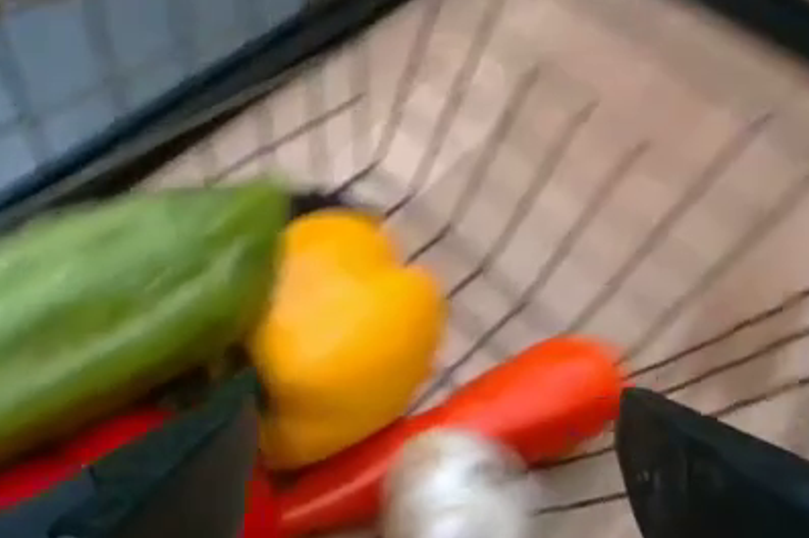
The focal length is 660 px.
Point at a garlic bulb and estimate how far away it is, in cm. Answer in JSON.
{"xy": [457, 508], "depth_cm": 19.6}
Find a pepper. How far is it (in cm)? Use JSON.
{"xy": [345, 331], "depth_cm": 21.0}
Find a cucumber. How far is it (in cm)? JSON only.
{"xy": [9, 335], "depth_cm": 14.9}
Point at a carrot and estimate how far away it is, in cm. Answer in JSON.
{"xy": [508, 406], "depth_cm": 23.8}
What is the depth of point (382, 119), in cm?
36.9
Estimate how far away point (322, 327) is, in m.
0.209
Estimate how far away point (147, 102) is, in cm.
32.5
